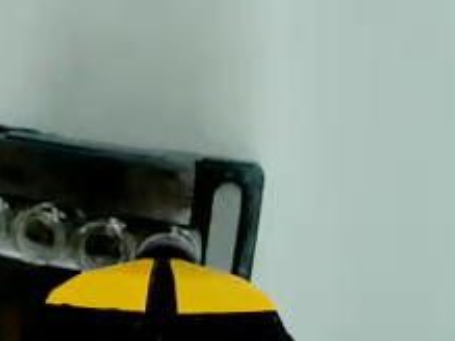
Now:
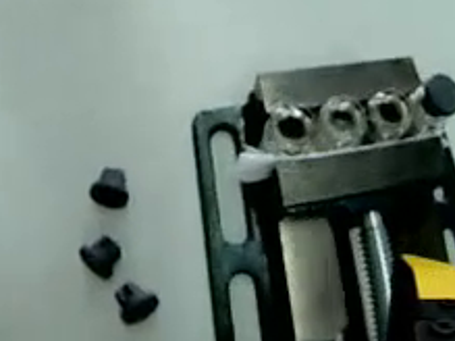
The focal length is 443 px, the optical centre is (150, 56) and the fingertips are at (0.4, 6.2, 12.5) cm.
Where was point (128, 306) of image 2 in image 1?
out of view
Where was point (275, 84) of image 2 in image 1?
[1, 157]
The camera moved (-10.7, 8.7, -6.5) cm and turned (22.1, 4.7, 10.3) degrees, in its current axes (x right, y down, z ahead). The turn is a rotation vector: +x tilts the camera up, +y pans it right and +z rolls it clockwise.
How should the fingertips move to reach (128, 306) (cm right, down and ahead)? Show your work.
Match in image 1: out of view, so can't triangulate
Depth ≈ 16.8 cm
Right of the camera ≈ -0.9 cm
Down from the camera ≈ 10.7 cm
Offset = (right, down, depth) - fingertips = (-0.9, 10.7, 16.8) - (0.4, 6.2, 12.5) = (-1.3, 4.5, 4.3) cm
Between the fingers? no
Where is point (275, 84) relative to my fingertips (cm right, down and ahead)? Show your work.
Match in image 1: (1, 157)
Lens distortion: large, but it mostly cancels out here
Corrected for the turn = (1, 157) rotated by (-22.1, -4.7, -10.3) degrees = (-33, 411)
Shift in y = 411 - 84 = 327 px
Pixels from centre = 411 - 56 = 355 px
Depth = (focal length · move down - pixels from centre · move ahead) / shift = (443 · 8.7 - 355 · (-6.5)) / 327 = (3854.1 - (-2307.5)) / 327 = 6161.6 / 327 = 18.8 cm
Right of the camera ≈ 5.5 cm
Down from the camera ≈ 1.2 cm
Offset = (right, down, depth) - fingertips = (5.5, 1.2, 18.8) - (0.4, 6.2, 12.5) = (5.1, -5.0, 6.3) cm
Between the fingers? no
